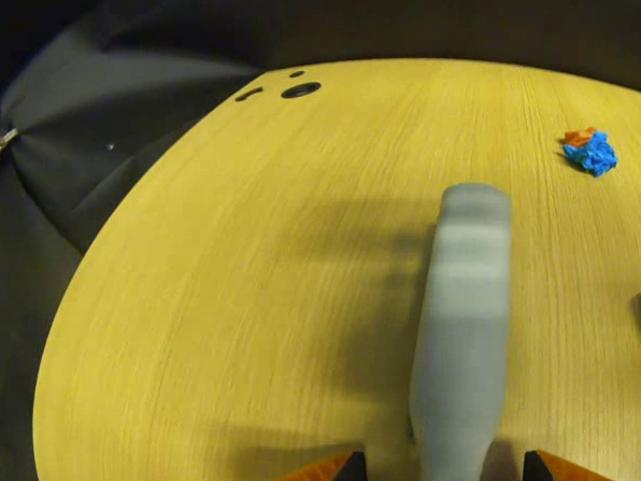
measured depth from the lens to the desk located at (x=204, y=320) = 225 millimeters
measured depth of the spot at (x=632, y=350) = 124 millimeters
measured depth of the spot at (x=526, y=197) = 218 millimeters
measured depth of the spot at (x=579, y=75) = 358 millimeters
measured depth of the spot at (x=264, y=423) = 164 millimeters
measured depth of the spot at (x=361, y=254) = 220 millimeters
